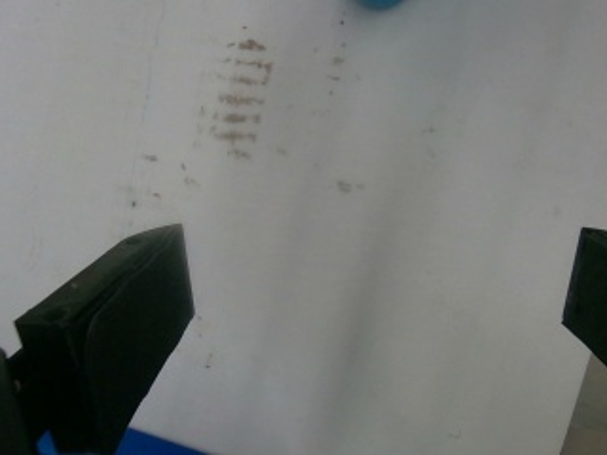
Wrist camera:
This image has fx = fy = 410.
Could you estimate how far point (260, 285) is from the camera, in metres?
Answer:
0.261
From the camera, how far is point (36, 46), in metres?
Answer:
0.283
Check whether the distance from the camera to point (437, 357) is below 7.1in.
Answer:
no
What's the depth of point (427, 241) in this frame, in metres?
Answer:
0.239
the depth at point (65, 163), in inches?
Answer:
11.2
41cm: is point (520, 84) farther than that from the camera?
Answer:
no
